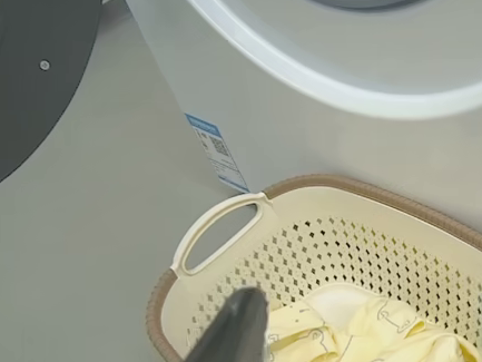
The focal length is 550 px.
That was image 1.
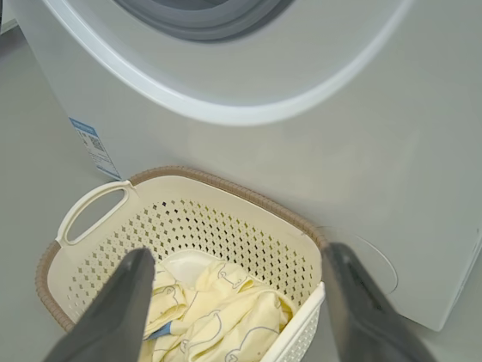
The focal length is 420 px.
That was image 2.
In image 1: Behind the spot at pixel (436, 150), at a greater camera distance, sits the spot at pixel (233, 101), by 19.3 cm.
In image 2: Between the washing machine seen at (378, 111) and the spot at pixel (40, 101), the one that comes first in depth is the washing machine seen at (378, 111).
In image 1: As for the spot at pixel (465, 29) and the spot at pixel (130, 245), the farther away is the spot at pixel (130, 245).
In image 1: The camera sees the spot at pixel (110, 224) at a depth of 83.8 cm.
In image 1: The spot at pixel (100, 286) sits 74.7 cm from the camera.
